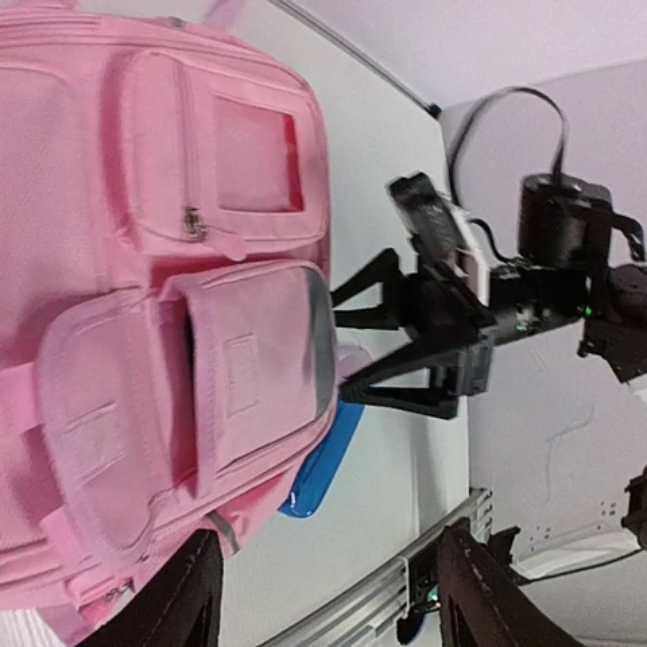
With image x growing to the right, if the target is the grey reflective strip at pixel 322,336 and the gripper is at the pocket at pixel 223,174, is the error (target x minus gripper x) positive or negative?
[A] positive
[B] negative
A
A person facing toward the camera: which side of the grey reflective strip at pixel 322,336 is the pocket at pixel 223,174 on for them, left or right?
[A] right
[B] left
A
